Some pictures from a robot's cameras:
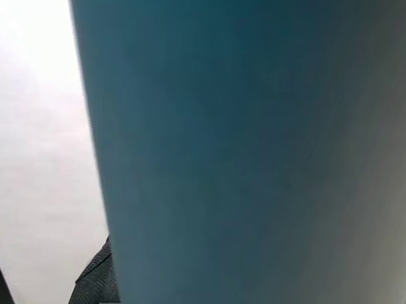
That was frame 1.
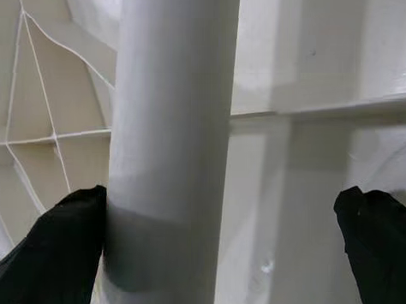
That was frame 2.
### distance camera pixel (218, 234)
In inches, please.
3.5 inches

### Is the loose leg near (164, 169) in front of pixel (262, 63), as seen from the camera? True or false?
true

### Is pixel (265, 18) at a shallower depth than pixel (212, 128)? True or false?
false

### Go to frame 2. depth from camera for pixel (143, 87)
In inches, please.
3.2 inches

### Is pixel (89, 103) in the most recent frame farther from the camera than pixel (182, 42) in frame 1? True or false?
true

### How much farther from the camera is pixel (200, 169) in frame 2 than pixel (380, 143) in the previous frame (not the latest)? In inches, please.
1.7 inches

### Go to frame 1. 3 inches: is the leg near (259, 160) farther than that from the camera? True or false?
false

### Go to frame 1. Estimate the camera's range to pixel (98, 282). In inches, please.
2.7 inches

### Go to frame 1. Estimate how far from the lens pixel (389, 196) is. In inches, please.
1.8 inches

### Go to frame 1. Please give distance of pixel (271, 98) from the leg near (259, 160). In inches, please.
0.3 inches

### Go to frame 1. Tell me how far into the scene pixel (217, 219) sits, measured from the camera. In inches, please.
1.7 inches

